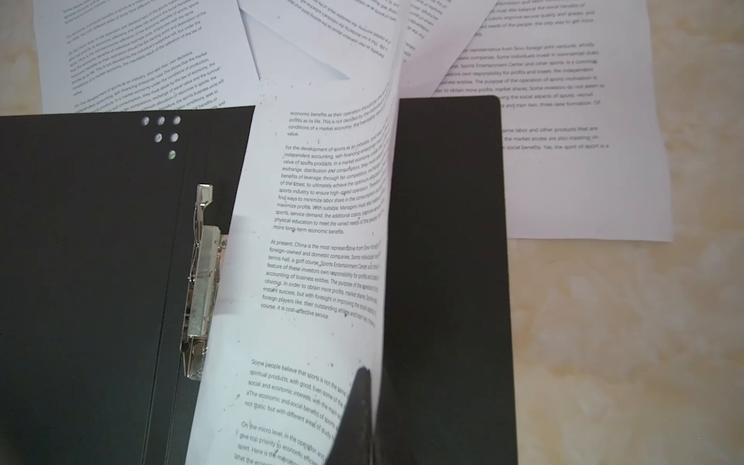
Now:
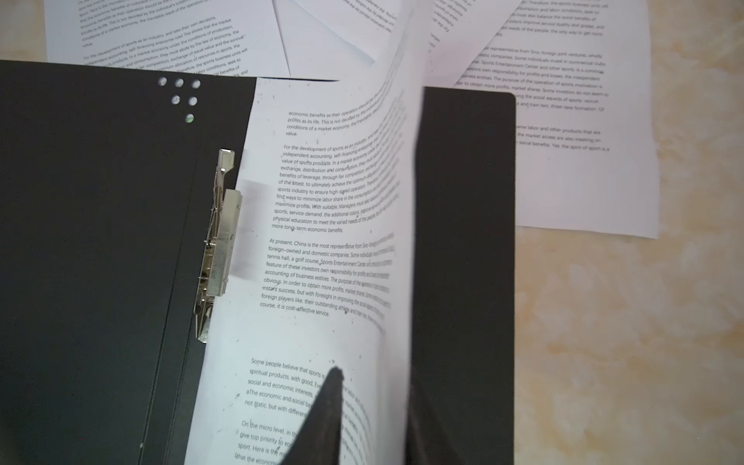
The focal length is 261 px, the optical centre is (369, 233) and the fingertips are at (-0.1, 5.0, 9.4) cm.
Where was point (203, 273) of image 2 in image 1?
[188, 308]
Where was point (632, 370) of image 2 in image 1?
[651, 392]
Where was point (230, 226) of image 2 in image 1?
[209, 262]
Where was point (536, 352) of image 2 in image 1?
[537, 376]
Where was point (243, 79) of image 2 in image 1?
[221, 110]
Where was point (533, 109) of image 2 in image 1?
[520, 110]
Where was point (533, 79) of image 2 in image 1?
[518, 78]
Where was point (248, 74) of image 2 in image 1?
[225, 104]
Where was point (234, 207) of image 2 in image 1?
[212, 243]
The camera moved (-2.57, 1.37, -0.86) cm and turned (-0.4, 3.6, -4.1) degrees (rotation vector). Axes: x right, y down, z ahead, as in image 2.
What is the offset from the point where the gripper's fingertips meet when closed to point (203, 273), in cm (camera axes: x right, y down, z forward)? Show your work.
Same point in image 1: (188, 308)
Lens distortion: small
Without the rotation = (188, 308) rotated by (0.4, -3.6, 4.1) degrees = (158, 295)
Disparity in x = 158 - 203 = -45 px
Pixels from centre = 158 - 369 = -211 px
Depth = (focal length * move right - pixels from centre * move ahead) / disparity = (261 * (-2.57) - (-211) * (-0.86)) / (-45) = (-670.77 - 181.46) / (-45) = -852.23 / (-45) = 18.9 cm
Right of the camera ~ -12.0 cm
Down from the camera ~ 2.7 cm
From the fingertips = (right, down, depth) - fingertips = (-12.0, 2.7, 18.9) - (-0.1, 5.0, 9.4) = (-11.9, -2.3, 9.5) cm
Would closing now pinch that exact spot? no
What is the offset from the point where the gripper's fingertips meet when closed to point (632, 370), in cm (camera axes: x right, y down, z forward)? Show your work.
Same point in image 1: (651, 392)
Lens distortion: small
Without the rotation = (651, 392) rotated by (0.4, -3.6, 4.1) degrees = (606, 398)
Disparity in y = 398 - 370 = 28 px
Pixels from centre = 398 - 233 = 165 px
Depth = (focal length * move down - pixels from centre * move ahead) / disparity = (261 * 1.37 - 165 * (-0.86)) / 28 = (357.57 - (-141.9)) / 28 = 499.47 / 28 = 17.8 cm
Right of the camera ~ 18.0 cm
Down from the camera ~ 8.8 cm
From the fingertips = (right, down, depth) - fingertips = (18.0, 8.8, 17.8) - (-0.1, 5.0, 9.4) = (18.1, 3.8, 8.4) cm
Would closing now pinch that exact spot? no
